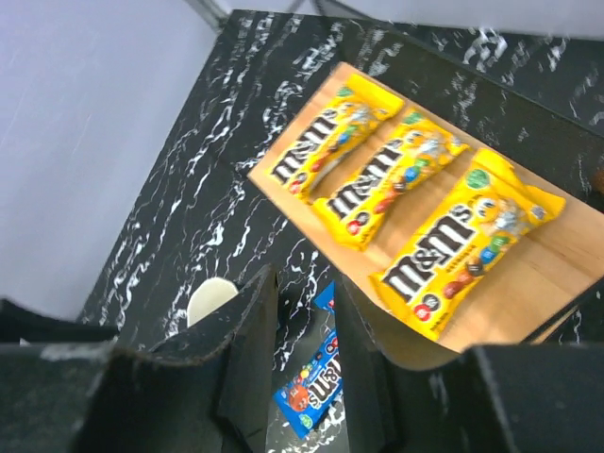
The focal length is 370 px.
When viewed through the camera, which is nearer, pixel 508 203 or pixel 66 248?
pixel 508 203

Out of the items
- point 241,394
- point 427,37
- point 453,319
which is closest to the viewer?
point 241,394

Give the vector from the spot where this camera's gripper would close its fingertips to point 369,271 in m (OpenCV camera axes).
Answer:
(0.053, 0.014, 0.150)

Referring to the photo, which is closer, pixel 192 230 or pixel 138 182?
pixel 192 230

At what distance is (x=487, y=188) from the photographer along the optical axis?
254 mm

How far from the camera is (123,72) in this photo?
0.674m

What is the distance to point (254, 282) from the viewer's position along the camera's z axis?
12.3cm

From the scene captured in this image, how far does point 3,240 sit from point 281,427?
0.560 meters

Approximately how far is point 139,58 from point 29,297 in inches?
19.56

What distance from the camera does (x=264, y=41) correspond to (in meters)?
0.671

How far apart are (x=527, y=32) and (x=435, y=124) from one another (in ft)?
0.973

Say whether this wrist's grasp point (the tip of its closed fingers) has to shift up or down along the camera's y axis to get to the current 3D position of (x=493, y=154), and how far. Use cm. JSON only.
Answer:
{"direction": "up", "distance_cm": 7.3}

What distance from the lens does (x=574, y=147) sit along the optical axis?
1.316 feet

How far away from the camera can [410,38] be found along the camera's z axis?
0.531m

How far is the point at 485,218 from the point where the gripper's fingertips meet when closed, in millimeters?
161

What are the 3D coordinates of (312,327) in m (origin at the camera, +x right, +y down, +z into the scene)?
(0.009, 0.129, 0.492)

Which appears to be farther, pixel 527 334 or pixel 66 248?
pixel 66 248

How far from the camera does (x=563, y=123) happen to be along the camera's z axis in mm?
412

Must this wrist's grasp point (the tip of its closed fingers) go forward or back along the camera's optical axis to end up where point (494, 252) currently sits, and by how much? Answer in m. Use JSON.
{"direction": "forward", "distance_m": 0.092}

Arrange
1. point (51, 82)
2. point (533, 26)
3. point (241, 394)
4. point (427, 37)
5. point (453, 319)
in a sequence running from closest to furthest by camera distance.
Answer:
point (241, 394), point (453, 319), point (533, 26), point (427, 37), point (51, 82)

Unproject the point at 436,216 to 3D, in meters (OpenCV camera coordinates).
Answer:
(0.096, -0.010, 0.271)

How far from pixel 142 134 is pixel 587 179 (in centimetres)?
74.0

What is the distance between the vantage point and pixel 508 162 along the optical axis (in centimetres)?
25.5

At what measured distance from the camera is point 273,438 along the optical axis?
47.9 cm

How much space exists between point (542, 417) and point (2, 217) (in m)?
0.784

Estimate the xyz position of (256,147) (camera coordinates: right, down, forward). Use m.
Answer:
(-0.082, -0.138, 0.615)
